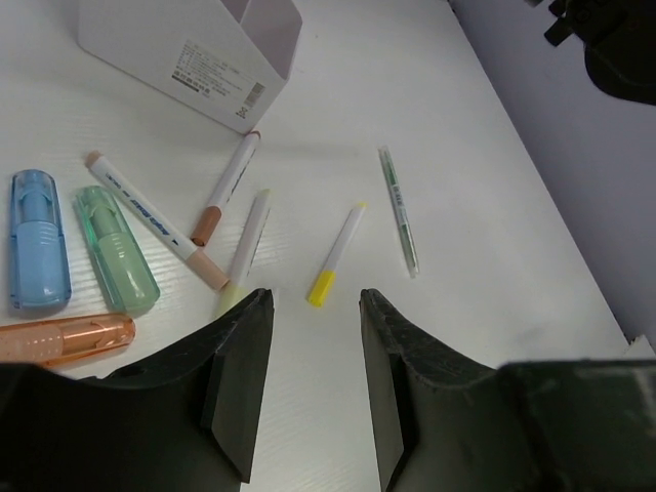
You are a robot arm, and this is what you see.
What's the depth to the brown-capped white pen at pixel (x=228, y=189) (inches)?
The depth is 12.1 inches.
What's the depth to the yellow pen at pixel (x=336, y=254) (inches)?
The depth is 13.7 inches.
What's the depth to the white marker at pixel (x=154, y=219) (inches)?
The depth is 10.5 inches.
What's the depth to the pale pen at pixel (x=246, y=249) (inches)?
The depth is 11.8 inches.
What's the depth to the thin green pen at pixel (x=398, y=210) (inches)?
The depth is 16.7 inches.
What's the depth to the spot at (x=273, y=108) (inches)?
The depth is 15.1 inches.
which one closer to camera, the spot at (x=30, y=236) or the spot at (x=315, y=328)?
The closer one is the spot at (x=30, y=236).
Estimate the camera's range to the spot at (x=133, y=366). In inches, please.
Roughly 3.1 inches from the viewpoint.
